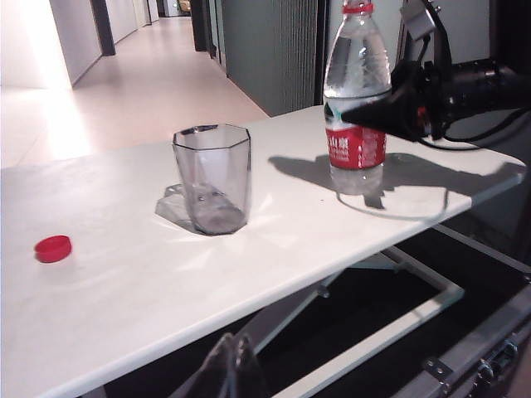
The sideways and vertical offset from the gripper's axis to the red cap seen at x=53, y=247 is 0.21 meters to the left and 0.14 meters down.
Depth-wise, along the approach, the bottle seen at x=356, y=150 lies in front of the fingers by 0.36 meters.
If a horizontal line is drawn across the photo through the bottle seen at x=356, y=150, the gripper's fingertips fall below it.
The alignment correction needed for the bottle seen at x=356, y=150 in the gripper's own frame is 0.11 meters to the right and 0.09 meters down.
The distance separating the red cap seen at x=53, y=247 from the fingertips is 0.35 meters.
